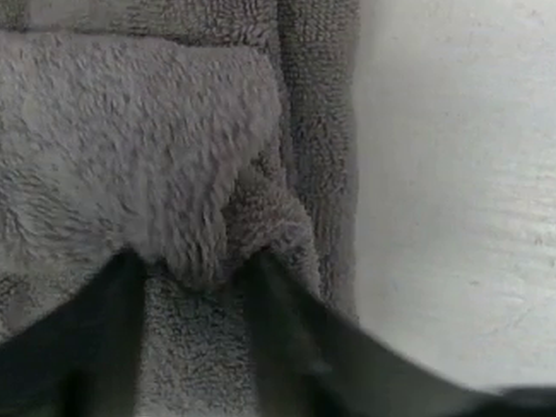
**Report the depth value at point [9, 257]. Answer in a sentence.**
It's 14.7 cm away.

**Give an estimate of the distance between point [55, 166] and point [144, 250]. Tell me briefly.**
Estimated: 2.5 cm.

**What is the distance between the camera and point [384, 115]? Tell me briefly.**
Maybe 17.5 cm.

